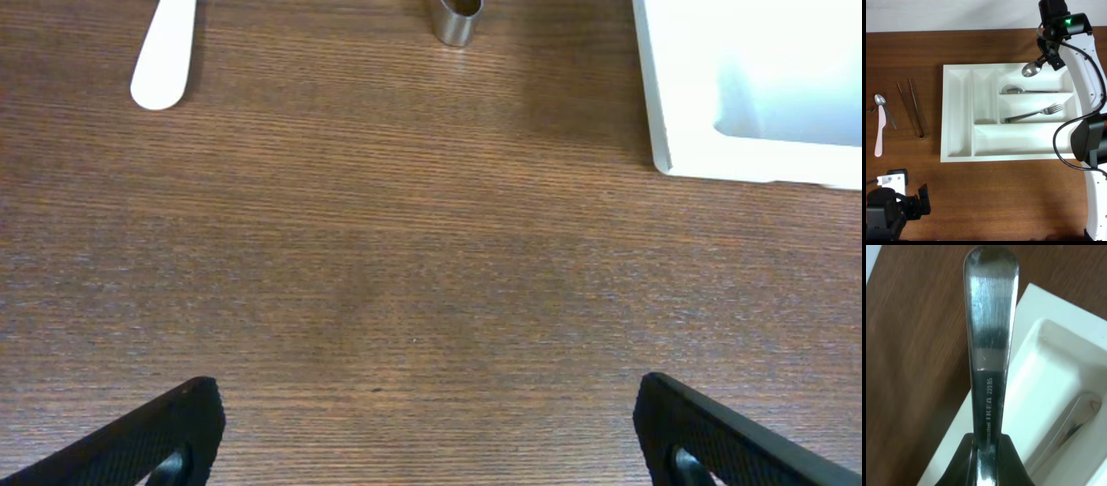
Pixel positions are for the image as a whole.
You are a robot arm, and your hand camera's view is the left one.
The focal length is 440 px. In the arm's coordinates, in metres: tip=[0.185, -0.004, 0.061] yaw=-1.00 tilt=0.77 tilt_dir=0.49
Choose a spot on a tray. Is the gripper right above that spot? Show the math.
Tray: pixel (649, 81)
Going straight down, the gripper lands at: (413, 393)
Gap right in the picture ~ 0.086 m
Gap up in the picture ~ 0.115 m
Picture right, in the arm's axes = (cos(yaw), sin(yaw)) = (cos(-1.00), sin(-1.00)) = (0.540, -0.841)
Picture up, in the arm's axes = (-sin(yaw), cos(yaw)) = (0.841, 0.540)
Move = gap right * picture right + gap up * picture up = 0.086 * (0.540, -0.841) + 0.115 * (0.841, 0.540) = (0.143, -0.010) m
Goal = tip + move = (0.185, -0.004) + (0.143, -0.010) = (0.328, -0.014) m
Distance to move = sqrt(0.143**2 + (-0.010)**2) = 0.143 m
Lined up (within 0.02 m)? 0.143 >= 0.02, so no
